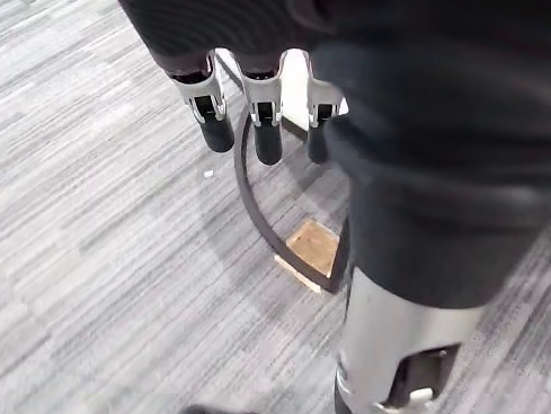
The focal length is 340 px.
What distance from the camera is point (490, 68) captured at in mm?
53

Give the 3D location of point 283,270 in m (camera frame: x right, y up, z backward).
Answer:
(0.016, -0.125, -0.667)

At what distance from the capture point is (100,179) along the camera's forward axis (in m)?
0.803

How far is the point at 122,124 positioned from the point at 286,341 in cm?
65.8

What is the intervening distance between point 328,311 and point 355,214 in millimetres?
579

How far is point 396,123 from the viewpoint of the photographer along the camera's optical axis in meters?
0.065

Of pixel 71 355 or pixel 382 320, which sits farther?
pixel 71 355

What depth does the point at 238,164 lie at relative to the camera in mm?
805

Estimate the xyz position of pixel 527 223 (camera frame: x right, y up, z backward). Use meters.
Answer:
(0.049, -0.003, -0.062)

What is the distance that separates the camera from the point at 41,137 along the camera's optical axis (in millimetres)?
881

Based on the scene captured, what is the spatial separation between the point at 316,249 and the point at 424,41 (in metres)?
0.633

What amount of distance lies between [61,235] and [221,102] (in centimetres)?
71.7

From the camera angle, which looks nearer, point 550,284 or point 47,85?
point 550,284

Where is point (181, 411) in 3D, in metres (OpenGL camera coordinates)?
(-0.153, -0.334, -0.544)

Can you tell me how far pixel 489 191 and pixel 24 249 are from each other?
85.1 centimetres

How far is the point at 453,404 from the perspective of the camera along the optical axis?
523 millimetres

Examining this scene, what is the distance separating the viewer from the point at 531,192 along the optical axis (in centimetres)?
6.0

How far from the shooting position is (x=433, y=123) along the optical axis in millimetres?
60

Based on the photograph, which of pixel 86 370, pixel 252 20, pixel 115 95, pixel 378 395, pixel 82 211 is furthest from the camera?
pixel 115 95

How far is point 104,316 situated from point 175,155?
384 mm

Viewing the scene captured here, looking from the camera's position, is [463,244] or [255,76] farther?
[255,76]

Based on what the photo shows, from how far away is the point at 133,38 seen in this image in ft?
3.534

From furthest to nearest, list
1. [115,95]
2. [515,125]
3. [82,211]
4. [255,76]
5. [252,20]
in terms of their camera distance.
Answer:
[115,95] > [82,211] > [255,76] > [252,20] > [515,125]
